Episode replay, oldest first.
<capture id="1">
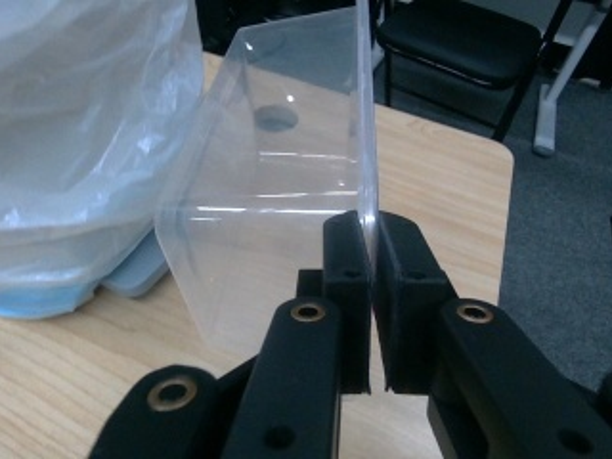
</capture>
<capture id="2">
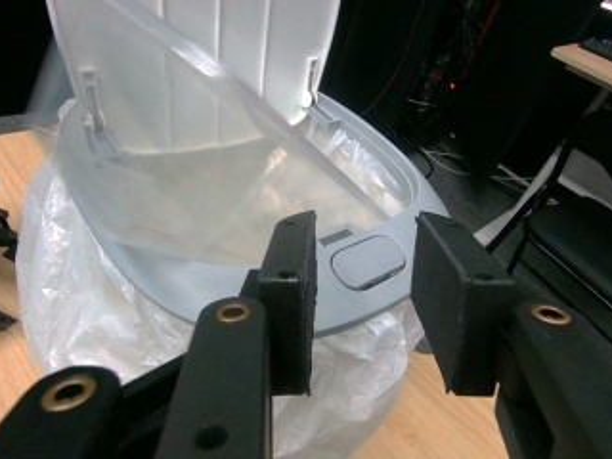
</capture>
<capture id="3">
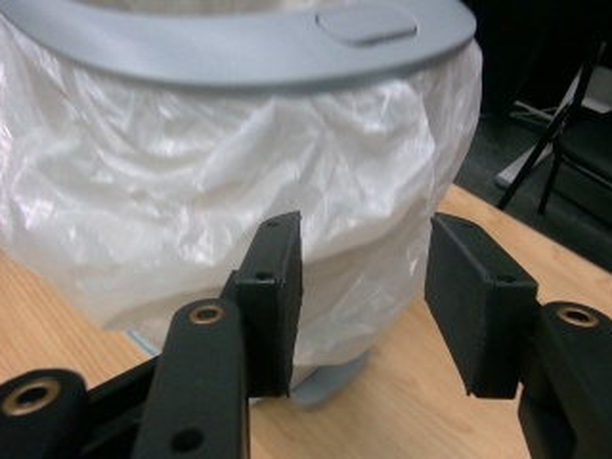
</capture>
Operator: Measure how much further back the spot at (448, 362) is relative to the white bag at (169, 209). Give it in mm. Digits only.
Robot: 197
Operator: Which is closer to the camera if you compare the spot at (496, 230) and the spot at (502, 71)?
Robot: spot at (496, 230)
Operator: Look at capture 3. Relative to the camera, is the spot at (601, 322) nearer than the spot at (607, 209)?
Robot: yes
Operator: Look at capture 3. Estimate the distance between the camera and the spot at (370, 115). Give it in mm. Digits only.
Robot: 132
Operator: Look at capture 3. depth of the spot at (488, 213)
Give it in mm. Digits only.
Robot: 468
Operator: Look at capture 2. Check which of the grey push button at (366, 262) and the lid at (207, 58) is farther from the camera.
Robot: lid
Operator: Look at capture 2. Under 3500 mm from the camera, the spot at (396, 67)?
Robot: yes
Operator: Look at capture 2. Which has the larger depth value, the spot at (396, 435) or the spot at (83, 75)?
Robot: spot at (396, 435)
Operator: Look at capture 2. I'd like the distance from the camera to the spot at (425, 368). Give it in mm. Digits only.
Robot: 450
